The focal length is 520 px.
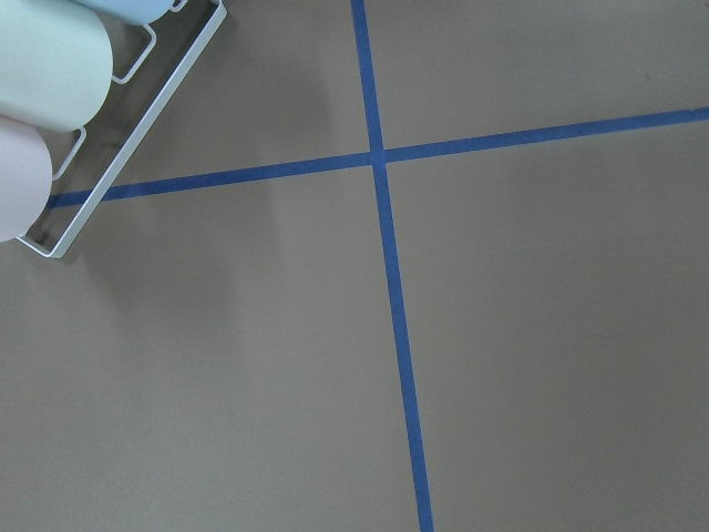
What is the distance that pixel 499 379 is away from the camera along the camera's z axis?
0.378 metres

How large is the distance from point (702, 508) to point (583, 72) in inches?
13.01

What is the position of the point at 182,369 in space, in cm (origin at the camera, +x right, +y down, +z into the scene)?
(-12.9, 7.5, 38.6)

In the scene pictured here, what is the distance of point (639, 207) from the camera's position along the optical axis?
379 mm

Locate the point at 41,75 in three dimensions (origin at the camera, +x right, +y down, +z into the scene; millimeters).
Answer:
(-158, -98, 259)

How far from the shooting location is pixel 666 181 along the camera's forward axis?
37.9cm

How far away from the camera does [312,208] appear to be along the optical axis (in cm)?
38.7

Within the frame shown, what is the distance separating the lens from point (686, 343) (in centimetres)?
37.4

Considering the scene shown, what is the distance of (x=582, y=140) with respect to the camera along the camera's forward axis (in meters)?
0.382

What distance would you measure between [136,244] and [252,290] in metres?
0.095

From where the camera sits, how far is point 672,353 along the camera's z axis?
37.4cm

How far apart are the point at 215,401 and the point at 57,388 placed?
12.1 cm

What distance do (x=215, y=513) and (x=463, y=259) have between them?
0.861 ft

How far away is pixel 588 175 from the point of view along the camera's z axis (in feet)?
1.250
